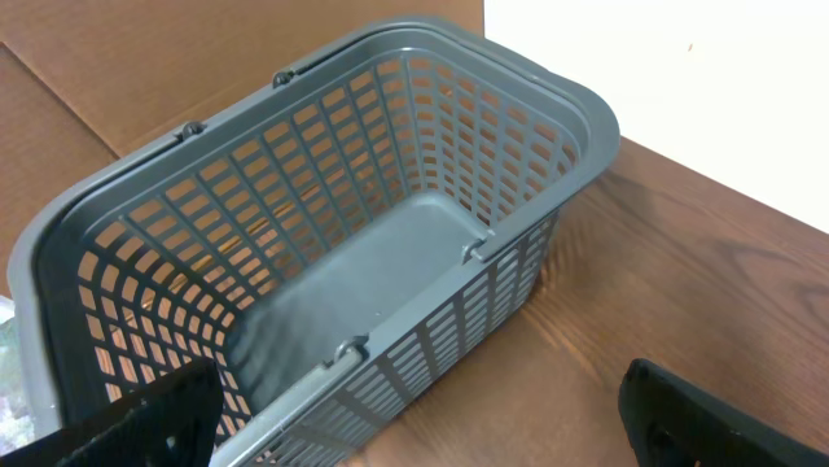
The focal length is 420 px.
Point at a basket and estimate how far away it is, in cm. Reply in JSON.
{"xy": [544, 90], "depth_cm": 35.2}
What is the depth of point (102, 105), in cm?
47.3
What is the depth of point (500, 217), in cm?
52.5
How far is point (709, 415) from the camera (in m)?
0.07
